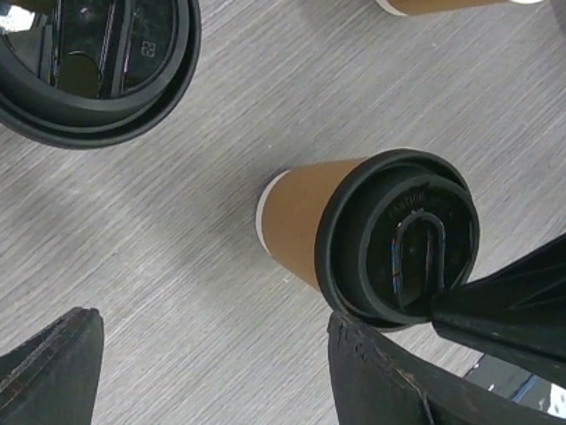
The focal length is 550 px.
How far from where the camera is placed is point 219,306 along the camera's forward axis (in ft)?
1.07

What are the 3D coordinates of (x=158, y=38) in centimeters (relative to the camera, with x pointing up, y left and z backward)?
(6.0, 4.3, -18.9)

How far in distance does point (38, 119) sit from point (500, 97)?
1.159 ft

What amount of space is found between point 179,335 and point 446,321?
151mm

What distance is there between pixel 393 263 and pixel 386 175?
4.1 cm

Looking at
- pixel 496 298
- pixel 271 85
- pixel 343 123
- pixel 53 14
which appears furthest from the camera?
pixel 343 123

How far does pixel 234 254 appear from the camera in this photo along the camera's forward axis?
32.9 centimetres

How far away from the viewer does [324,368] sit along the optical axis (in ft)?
1.22

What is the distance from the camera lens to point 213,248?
12.65 inches

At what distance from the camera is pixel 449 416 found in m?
0.08

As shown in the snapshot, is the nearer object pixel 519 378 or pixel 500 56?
pixel 500 56

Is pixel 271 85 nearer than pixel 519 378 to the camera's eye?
Yes

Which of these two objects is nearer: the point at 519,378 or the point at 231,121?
the point at 231,121

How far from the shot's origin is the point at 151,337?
0.31 metres

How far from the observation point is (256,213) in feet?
1.09

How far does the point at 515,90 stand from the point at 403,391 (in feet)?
1.32

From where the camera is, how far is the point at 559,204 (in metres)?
0.48

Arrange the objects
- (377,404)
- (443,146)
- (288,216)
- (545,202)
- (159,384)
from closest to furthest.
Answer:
(377,404), (288,216), (159,384), (443,146), (545,202)

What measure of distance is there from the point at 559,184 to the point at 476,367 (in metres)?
0.17

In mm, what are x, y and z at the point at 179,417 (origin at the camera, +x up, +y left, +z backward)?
(-125, 63, -319)

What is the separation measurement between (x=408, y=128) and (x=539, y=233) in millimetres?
167

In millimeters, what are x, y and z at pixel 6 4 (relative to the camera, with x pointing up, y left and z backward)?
(65, 86, -165)

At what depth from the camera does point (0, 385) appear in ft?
0.28
